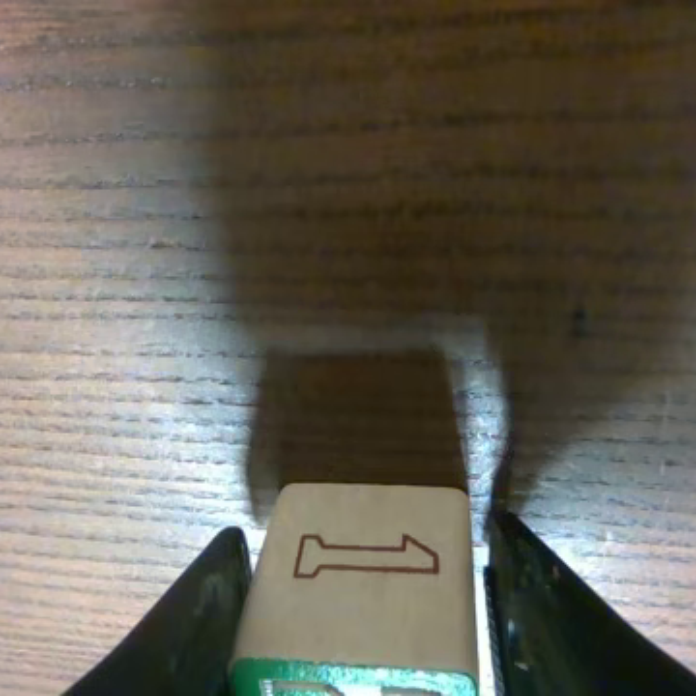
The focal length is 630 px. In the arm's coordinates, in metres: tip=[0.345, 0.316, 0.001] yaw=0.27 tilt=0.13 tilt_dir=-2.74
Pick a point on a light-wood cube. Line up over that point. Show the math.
Light-wood cube: at (356, 627)
Spot straight below the gripper: (359, 535)
Error right in the image ≈ 0.003 m
Error up in the image ≈ 0.008 m (measured in the arm's xy plane; from this camera angle, the point appears below the landing spot)
Image right, in the arm's axes = (cos(yaw), sin(yaw)) = (cos(0.27), sin(0.27)) = (0.964, 0.267)
Image up, in the arm's axes = (-sin(yaw), cos(yaw)) = (-0.267, 0.964)
Move = error right · image right + error up · image up = 0.003 · (0.964, 0.267) + 0.008 · (-0.267, 0.964) = (0.001, 0.009) m
New position = tip + move = (0.345, 0.316) + (0.001, 0.009) = (0.346, 0.325) m
Distance to move = √(0.001² + 0.009²) = 0.009 m
Lined up before the move (within 0.02 m)? 0.009 < 0.02, so yes
